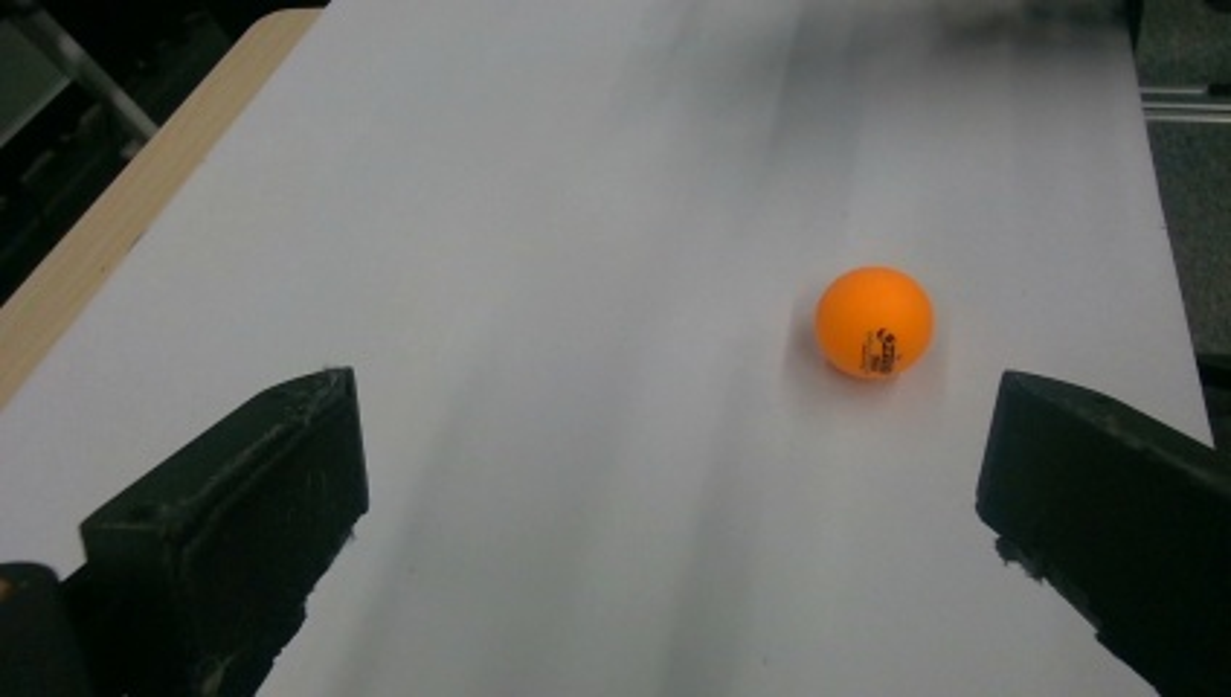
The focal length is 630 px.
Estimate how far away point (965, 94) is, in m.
0.305
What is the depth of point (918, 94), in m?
0.310
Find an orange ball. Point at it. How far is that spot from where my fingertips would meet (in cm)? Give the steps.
Where the fingertips would meet: pixel (672, 385), depth ≈ 11.2 cm
Orange ball: pixel (875, 309), depth ≈ 21.1 cm
Ahead = object depth - fingertip depth = 21.1 - 11.2 = 9.9 cm
Right of the fingertips ≈ 7.8 cm
Down from the fingertips ≈ -2.0 cm
Straight-line distance = √(ahead² + right² + down²) = √(9.9² + 7.8² + (-2.0)²) = 12.8 cm
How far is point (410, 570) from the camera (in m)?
0.228
